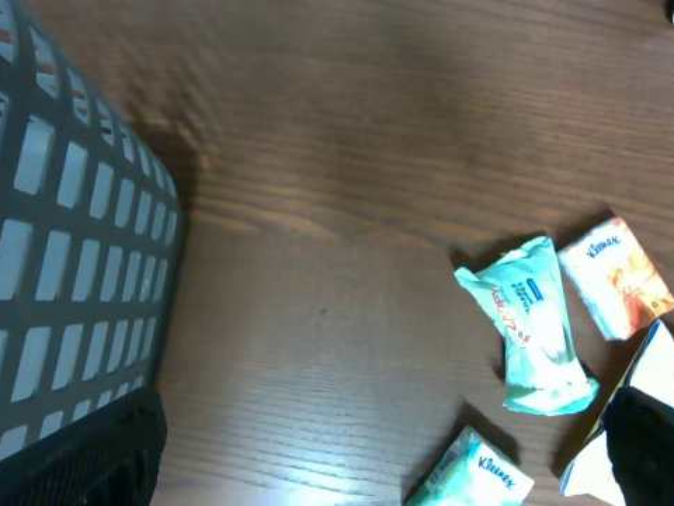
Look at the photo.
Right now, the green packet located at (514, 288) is 9.1 in from the gripper tips.
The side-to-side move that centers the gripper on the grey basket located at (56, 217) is 4.7 in to the left.
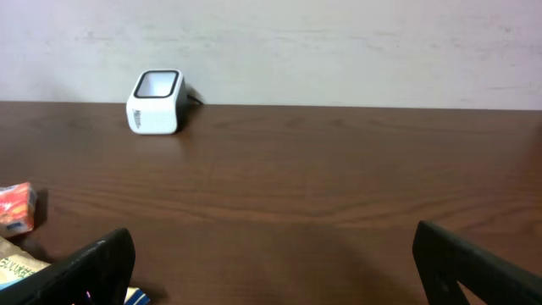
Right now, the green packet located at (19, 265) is 9.4 in from the gripper tips.
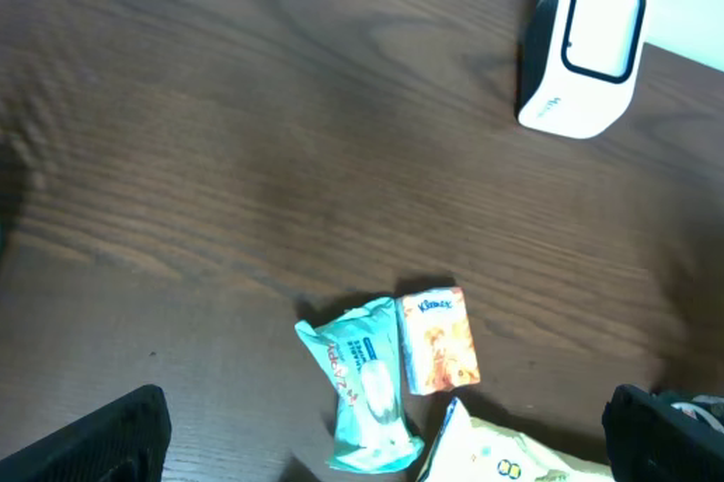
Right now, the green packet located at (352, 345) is 8.8 in from the gripper tips.
